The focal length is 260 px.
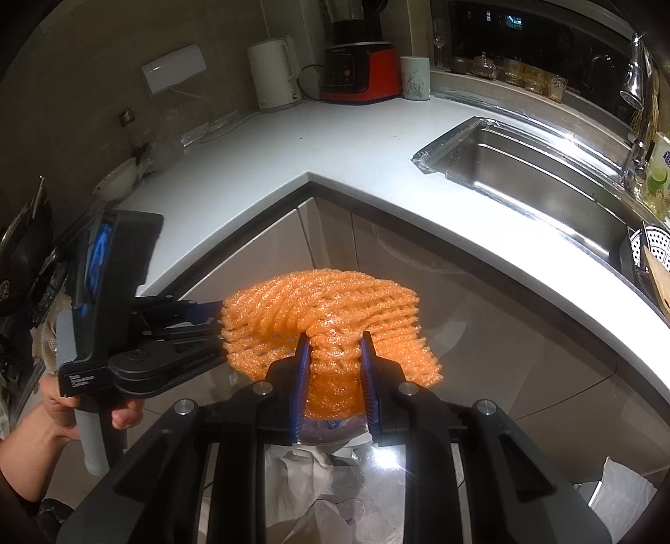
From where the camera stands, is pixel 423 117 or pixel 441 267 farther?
pixel 423 117

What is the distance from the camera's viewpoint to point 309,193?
0.407m

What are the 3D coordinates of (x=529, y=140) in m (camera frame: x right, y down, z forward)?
(0.482, -0.333, 0.432)

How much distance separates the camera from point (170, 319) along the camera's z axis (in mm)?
192

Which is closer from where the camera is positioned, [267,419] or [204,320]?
[267,419]

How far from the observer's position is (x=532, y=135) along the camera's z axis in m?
0.423

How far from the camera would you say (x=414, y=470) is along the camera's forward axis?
0.150 ft

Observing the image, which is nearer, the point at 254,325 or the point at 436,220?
the point at 254,325

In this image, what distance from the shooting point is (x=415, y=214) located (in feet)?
0.902

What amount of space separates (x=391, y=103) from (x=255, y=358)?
73.8 centimetres

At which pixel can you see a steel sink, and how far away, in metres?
(523, 176), 0.500 metres

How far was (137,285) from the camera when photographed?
0.356 ft

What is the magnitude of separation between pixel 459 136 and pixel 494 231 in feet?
1.007

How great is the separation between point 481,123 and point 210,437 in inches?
28.39

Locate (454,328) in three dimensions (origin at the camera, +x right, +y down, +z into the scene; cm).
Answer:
(18.7, 8.2, 36.4)

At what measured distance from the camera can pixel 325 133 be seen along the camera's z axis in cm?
47.1

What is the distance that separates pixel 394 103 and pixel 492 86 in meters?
0.305

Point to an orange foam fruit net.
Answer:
(327,309)

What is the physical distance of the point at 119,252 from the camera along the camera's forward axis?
95 millimetres
